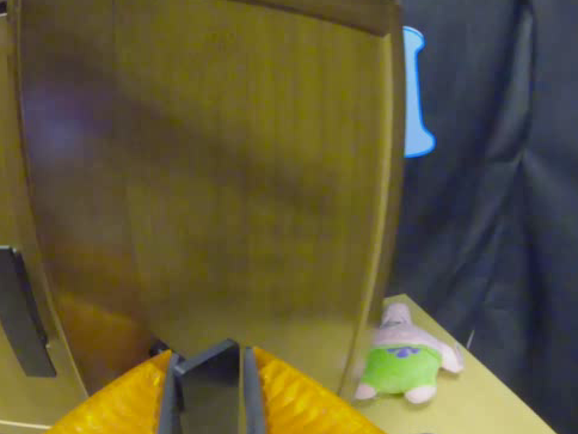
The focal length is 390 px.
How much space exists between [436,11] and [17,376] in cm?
99.8

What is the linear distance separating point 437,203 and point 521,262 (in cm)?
35.7

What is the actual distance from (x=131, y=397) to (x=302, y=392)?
2.18 inches

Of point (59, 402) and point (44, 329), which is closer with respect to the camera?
point (44, 329)

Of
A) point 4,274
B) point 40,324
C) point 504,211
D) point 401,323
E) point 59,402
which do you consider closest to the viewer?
point 4,274

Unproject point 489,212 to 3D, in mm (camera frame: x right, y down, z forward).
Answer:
(531, -6, 918)

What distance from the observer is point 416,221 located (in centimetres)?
85.9

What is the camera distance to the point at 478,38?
740 millimetres

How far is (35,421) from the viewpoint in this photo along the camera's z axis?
11.63 inches

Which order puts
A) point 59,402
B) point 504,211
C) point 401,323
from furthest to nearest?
point 504,211 → point 401,323 → point 59,402

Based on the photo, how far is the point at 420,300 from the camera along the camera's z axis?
37.72 inches

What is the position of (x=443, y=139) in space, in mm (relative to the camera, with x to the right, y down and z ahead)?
(354, -187, 800)

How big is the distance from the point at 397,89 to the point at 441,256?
0.74 meters

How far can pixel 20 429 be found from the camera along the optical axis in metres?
0.29

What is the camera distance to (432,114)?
0.77 metres

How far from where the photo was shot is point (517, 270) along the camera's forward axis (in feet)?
3.08

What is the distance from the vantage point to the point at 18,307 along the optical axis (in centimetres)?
21.7

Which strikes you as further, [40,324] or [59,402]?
[59,402]

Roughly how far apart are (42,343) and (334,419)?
249 mm

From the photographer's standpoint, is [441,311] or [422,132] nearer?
[422,132]

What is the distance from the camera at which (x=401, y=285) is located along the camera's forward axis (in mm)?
918

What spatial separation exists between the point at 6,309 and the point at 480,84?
96.5 cm

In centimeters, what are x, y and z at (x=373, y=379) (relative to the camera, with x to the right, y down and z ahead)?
(14.1, 28.2, 54.1)
